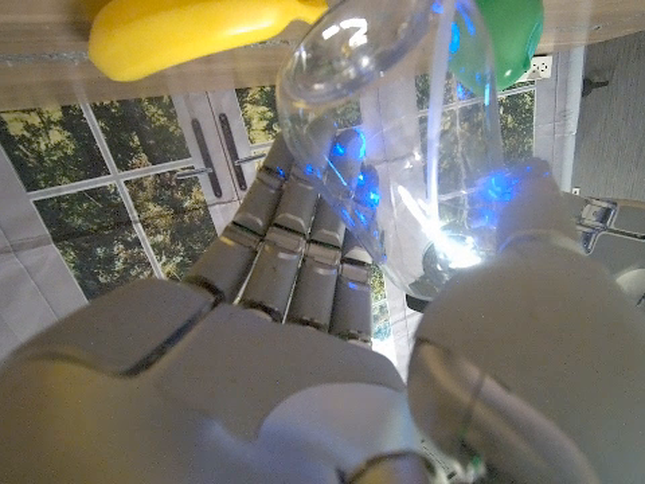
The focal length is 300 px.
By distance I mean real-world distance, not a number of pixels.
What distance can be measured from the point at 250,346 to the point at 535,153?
993 millimetres

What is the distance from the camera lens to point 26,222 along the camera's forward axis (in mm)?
501

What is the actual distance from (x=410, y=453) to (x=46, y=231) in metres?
0.636

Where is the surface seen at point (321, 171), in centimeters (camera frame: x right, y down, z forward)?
(0.0, -2.4, 11.1)

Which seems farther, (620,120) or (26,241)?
(620,120)

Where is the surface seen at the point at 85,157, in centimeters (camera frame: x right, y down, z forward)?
(-36.2, -11.8, 50.4)

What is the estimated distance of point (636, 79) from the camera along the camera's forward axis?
133.4 cm

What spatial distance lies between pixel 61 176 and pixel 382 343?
0.711m

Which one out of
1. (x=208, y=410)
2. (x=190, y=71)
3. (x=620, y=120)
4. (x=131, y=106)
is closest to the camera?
(x=208, y=410)

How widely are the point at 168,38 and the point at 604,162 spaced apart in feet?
6.979

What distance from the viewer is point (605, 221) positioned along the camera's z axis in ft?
0.751

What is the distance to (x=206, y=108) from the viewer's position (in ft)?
1.766

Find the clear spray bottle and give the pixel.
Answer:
[378,101]

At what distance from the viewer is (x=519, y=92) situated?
737mm

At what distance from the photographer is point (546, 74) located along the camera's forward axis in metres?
0.686

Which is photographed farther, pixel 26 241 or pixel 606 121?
pixel 606 121

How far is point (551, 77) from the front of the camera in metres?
0.727

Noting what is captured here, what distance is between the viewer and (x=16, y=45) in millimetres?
236
